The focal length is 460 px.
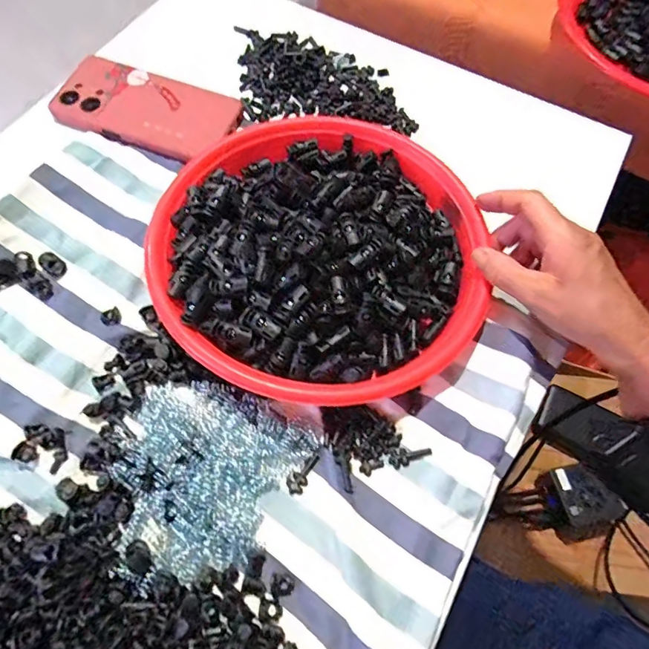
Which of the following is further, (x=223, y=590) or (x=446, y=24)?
(x=446, y=24)

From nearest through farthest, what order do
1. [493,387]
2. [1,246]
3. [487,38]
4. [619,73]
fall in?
[493,387] < [1,246] < [619,73] < [487,38]

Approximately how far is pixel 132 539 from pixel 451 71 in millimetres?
522

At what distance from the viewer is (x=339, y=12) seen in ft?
2.14

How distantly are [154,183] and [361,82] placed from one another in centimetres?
23.0

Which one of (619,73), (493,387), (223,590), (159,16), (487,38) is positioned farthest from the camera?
(487,38)

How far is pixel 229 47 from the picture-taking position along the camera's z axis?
0.49m

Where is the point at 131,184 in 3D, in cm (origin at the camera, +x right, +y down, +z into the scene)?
(-16.9, -12.3, 40.5)

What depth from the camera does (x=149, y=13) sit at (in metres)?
0.54

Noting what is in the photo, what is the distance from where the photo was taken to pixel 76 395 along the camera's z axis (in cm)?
32.7

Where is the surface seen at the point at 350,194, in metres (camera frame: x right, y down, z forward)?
(0.020, -0.102, 0.361)

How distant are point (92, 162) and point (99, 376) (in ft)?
0.66

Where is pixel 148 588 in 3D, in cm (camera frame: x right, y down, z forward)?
(-10.3, 15.5, 27.1)

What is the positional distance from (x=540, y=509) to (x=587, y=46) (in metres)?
0.56

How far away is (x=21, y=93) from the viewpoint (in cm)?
205.9

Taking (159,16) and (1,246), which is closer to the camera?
(1,246)

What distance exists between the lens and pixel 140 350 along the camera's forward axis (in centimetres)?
33.4

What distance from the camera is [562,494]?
0.59 m

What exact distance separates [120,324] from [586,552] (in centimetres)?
63.1

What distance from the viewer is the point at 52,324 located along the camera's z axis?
34.6 centimetres

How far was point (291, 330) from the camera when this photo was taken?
30.5cm

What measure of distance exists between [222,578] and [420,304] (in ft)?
0.73

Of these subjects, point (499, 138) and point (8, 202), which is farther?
point (499, 138)
